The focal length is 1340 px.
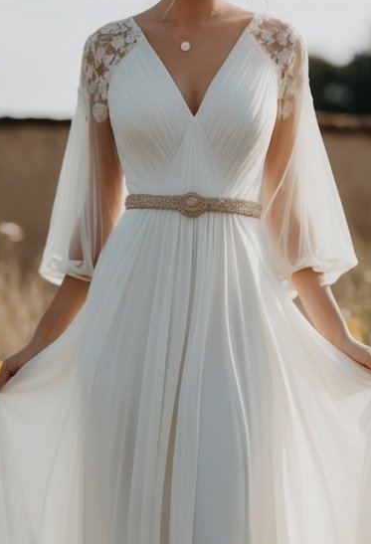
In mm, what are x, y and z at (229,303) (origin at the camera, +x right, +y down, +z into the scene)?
(110, 80, 3344)

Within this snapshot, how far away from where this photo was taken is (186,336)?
3335mm

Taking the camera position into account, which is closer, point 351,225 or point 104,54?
point 104,54

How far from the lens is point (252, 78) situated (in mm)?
3431

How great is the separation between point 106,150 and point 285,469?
3.24 feet

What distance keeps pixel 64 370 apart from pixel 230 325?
0.52m

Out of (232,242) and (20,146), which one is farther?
(20,146)

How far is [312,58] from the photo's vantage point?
32.5 meters

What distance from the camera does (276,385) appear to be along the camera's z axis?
3372mm

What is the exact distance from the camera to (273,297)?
3.46m

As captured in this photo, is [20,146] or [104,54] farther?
[20,146]

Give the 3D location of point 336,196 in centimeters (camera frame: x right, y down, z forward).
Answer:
(42, -21, 372)

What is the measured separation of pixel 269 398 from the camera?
131 inches

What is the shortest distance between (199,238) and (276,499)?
0.69 m

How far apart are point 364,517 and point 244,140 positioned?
1.03 metres

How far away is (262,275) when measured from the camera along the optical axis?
11.3ft

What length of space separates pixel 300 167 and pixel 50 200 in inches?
306

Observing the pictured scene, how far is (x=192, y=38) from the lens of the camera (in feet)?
11.5

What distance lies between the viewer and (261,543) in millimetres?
3348

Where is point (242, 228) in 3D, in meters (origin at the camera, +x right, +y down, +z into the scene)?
(0.15, -0.11, 3.43)

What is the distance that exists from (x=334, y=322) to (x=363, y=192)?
877 cm
